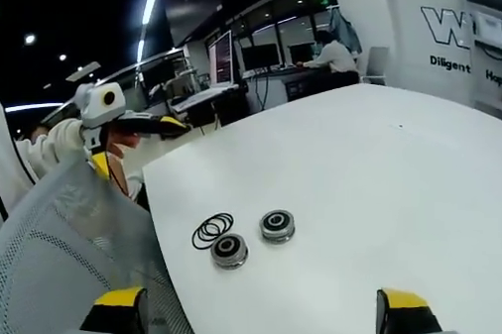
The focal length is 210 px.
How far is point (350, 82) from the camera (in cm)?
176.9
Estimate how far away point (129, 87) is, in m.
3.99
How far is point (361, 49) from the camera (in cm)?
175.9
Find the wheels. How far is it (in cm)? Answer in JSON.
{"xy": [228, 251], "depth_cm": 22.5}
